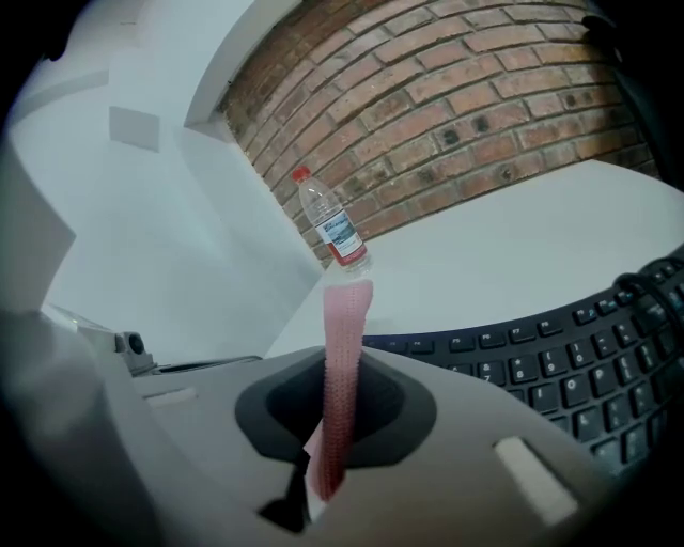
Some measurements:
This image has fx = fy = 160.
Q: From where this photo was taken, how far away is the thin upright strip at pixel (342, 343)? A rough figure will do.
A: I'd estimate 8 centimeters.
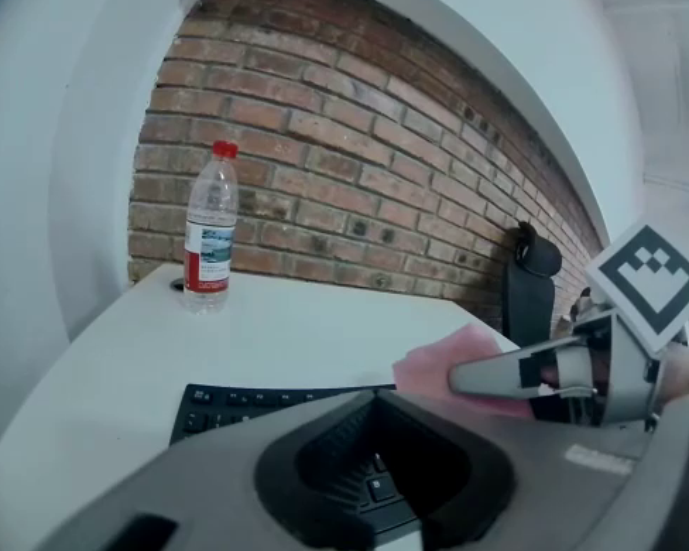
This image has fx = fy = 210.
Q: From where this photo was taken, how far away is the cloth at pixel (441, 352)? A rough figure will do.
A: I'd estimate 17 centimeters.
